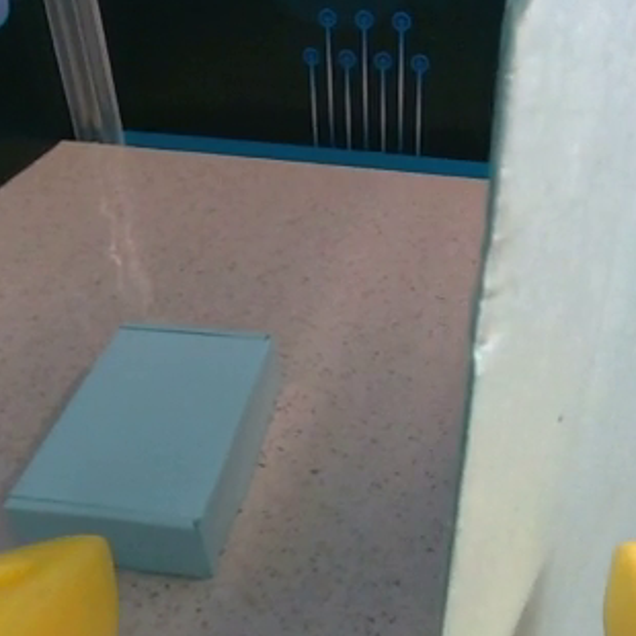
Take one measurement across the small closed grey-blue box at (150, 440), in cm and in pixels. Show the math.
Physical size ≈ 11.4 cm
Edge pixels: (59, 413), (254, 472)
Size in the image = sqrt((254 - 59)^2 + (472 - 413)^2) = 204 px
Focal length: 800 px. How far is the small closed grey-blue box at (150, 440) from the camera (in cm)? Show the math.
Depth = focal length * physical size / size in the image = 800 * 11.4 / 204 = 44.7 cm
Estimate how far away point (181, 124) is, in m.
0.88
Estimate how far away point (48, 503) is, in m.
0.40
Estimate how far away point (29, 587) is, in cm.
7.6
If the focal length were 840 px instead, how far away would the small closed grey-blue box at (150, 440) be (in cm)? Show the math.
Depth = focal length * physical size / size in the image = 840 * 11.4 / 204 = 46.9 cm
